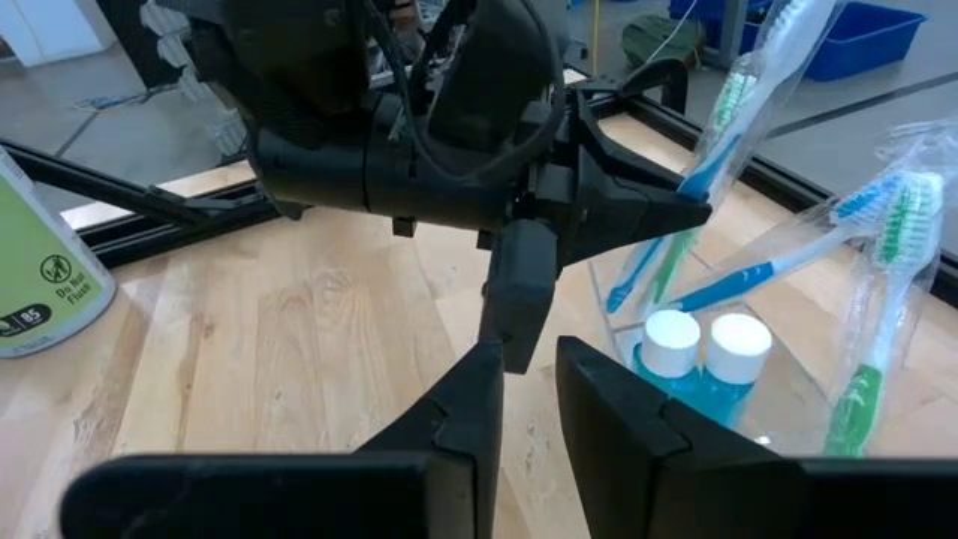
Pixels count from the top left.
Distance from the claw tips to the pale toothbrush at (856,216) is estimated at 0.14m.
